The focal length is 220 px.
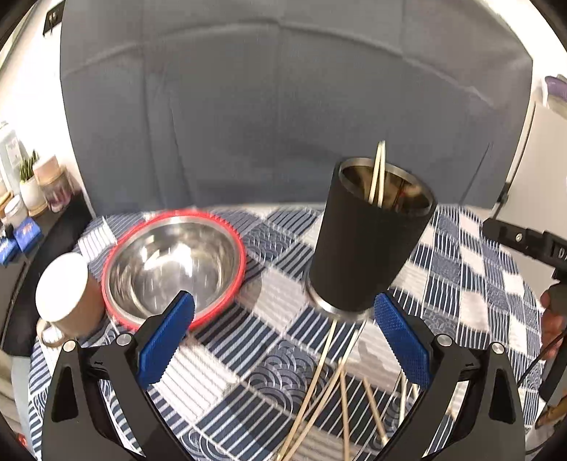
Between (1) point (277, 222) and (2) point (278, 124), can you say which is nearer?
(2) point (278, 124)

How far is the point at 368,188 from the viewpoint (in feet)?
0.770

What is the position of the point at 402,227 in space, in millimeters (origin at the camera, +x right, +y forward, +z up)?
(97, 165, 3)

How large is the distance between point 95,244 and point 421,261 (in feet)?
1.940

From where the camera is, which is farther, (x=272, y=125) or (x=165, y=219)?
(x=272, y=125)

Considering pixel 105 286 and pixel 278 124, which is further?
pixel 278 124

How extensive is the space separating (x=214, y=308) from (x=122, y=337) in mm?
133

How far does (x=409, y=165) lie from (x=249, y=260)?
36.6cm

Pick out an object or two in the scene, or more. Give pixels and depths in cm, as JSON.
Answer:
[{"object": "black holder cup", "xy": [368, 240], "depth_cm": 18.3}]

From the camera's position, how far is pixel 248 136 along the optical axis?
32.3 centimetres

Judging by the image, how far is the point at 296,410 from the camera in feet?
0.558

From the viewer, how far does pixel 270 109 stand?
0.298 metres

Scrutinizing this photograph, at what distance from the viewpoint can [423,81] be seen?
27.6 cm

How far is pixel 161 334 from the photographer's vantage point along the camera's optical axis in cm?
7.1

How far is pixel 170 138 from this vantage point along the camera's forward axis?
11.75 inches

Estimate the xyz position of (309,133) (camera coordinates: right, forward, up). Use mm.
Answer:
(41, 333, 155)

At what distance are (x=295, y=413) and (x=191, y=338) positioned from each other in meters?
0.140

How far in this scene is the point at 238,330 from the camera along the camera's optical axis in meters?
0.236
